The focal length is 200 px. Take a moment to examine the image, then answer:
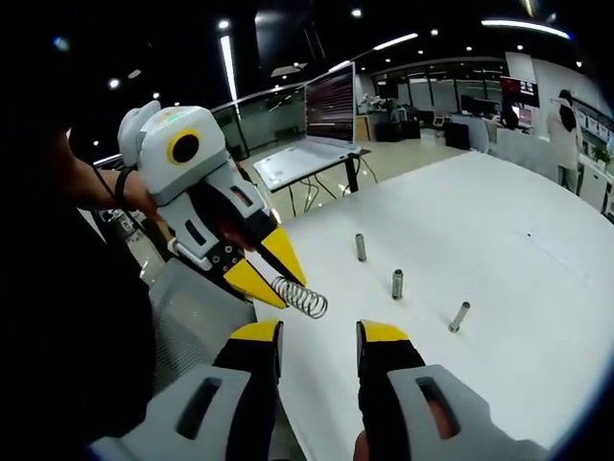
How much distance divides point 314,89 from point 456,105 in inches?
216.24

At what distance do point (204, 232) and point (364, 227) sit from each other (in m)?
0.384

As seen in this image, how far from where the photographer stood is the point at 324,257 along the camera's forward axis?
1.355 ft

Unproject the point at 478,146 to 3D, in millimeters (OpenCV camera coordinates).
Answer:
(3306, -1793, 2825)

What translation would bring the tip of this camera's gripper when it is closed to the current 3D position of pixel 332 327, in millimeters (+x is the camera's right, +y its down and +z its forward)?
(22, 75, 153)

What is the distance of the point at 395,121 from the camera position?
4.284 m

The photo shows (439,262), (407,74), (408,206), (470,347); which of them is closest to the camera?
(470,347)

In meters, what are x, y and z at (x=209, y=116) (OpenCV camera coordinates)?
(-0.077, -0.087, 0.116)

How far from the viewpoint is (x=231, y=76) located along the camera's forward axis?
372.3cm

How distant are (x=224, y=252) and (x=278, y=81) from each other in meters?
6.434

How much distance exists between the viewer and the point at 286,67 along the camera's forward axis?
4.054 meters

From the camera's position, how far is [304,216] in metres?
0.580

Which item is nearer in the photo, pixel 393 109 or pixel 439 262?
pixel 439 262

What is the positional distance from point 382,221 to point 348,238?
0.322 feet

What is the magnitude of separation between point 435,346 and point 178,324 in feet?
1.098

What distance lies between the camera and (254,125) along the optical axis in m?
5.242

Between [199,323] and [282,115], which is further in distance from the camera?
[282,115]

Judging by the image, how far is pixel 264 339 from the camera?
8.3cm

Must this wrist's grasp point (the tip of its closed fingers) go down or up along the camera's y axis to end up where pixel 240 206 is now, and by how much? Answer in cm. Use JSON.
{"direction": "up", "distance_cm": 8.5}

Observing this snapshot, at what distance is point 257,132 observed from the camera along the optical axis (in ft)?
17.516

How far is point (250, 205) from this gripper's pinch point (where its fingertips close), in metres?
0.110

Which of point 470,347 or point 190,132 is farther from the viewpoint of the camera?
point 470,347

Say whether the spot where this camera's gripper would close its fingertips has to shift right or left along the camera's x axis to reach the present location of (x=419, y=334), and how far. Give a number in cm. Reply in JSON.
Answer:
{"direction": "right", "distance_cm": 13.9}

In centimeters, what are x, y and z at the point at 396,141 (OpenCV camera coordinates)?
(199.4, -227.5, 430.4)

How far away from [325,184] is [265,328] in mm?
2962

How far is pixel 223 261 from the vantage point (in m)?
0.136

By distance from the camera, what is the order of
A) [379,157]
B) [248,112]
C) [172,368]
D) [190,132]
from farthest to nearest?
1. [248,112]
2. [379,157]
3. [172,368]
4. [190,132]
